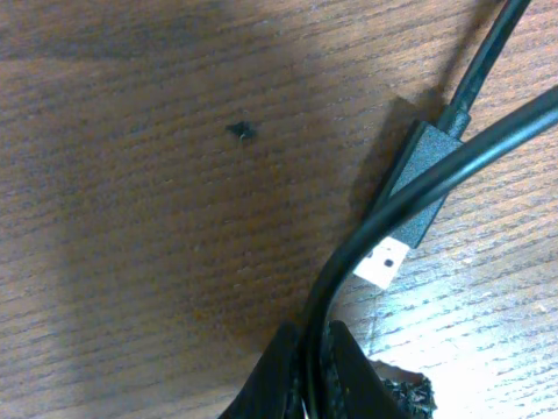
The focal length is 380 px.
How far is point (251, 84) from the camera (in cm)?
8.8
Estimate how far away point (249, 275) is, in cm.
9.3
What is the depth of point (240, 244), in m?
0.09
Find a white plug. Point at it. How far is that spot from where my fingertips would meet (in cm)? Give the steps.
Where the fingertips would meet: pixel (307, 344), depth ≈ 9.5 cm
White plug: pixel (376, 269), depth ≈ 9.1 cm
Ahead = object depth − fingertip depth = 9.1 − 9.5 = -0.4 cm
Right of the fingertips ≈ 1.6 cm
Down from the fingertips ≈ -2.0 cm
Distance = √(ahead² + right² + down²) = √((-0.4)² + 1.6² + (-2.0)²) = 2.6 cm
